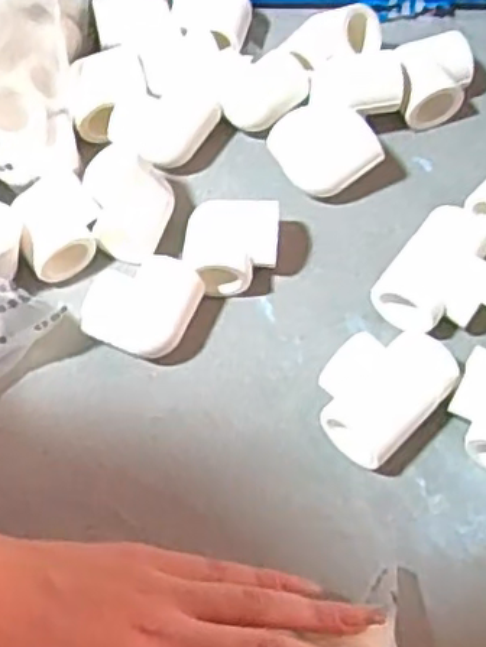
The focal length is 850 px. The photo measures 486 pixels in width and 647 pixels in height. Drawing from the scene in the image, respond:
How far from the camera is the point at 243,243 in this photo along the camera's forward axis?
443 millimetres

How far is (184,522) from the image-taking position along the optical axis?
16.20 inches

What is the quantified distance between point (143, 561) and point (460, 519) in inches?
6.16

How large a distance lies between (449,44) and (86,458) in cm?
31.7

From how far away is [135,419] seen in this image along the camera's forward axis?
0.430 meters

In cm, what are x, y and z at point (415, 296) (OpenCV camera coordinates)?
(8.9, -1.4, 44.5)

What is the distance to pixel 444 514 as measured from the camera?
0.412 metres

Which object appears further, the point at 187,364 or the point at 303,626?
the point at 187,364

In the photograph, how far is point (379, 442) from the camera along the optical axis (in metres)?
0.413

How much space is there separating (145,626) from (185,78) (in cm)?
31.5

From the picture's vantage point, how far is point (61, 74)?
0.488 meters

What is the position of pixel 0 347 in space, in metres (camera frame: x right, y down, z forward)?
(-0.121, 0.012, 0.418)

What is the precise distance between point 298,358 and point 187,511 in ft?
0.314

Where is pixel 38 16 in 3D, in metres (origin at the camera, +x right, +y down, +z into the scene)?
(-0.121, -0.182, 0.485)

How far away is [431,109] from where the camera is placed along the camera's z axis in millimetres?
502

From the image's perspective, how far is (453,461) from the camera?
421mm

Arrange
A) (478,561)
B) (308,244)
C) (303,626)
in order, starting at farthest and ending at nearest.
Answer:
(308,244), (478,561), (303,626)

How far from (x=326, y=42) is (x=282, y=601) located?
321 millimetres

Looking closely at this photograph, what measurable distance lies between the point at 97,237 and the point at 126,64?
4.74 inches

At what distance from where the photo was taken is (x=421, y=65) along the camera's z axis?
0.500 metres

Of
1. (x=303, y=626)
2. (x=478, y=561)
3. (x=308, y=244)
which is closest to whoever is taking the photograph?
(x=303, y=626)

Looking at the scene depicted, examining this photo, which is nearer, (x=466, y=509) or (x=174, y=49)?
(x=466, y=509)

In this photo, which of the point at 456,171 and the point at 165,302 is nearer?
the point at 165,302
